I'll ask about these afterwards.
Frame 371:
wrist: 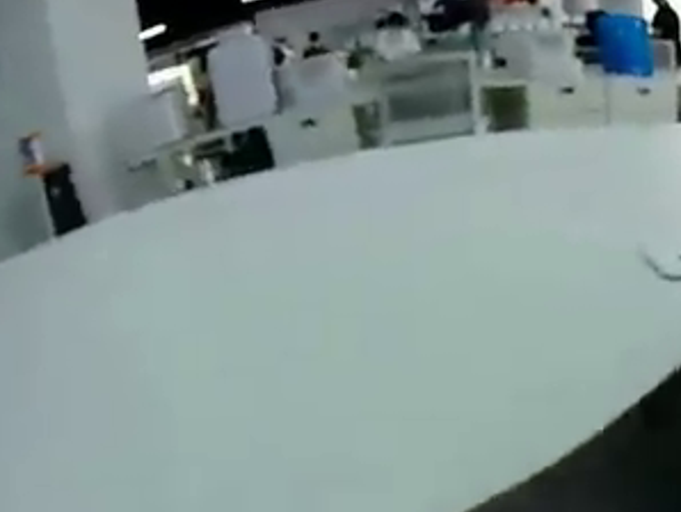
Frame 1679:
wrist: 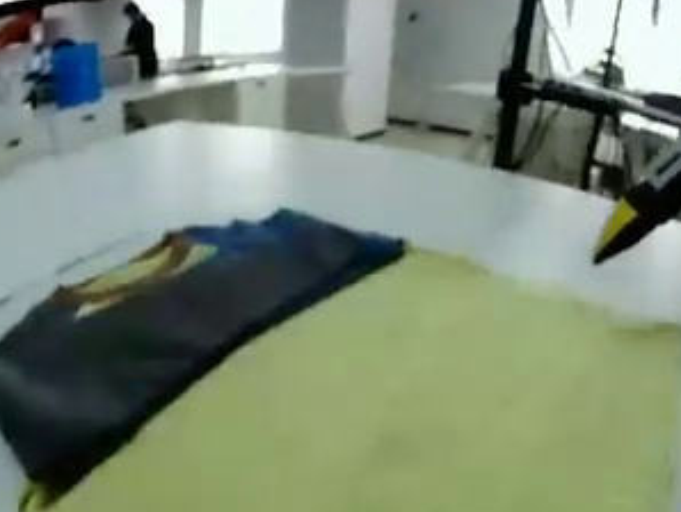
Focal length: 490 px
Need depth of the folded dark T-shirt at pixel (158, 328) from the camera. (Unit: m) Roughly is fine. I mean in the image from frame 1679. About 0.3 m
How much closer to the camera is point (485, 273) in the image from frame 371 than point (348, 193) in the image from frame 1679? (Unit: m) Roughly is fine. 0.2 m
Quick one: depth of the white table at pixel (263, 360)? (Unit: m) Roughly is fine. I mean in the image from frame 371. About 0.3 m
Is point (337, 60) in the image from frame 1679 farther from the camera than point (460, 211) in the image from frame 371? Yes
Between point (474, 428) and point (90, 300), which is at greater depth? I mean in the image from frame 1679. Point (90, 300)
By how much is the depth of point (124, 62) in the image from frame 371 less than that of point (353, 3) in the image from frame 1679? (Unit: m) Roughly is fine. 1.4 m
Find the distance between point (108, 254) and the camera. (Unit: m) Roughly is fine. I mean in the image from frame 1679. About 0.4 m
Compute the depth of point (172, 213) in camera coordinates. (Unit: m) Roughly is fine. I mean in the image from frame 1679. About 0.5 m
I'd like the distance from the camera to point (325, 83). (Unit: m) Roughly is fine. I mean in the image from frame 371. About 2.1 m
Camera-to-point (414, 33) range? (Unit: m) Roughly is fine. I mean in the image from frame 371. About 5.5 m
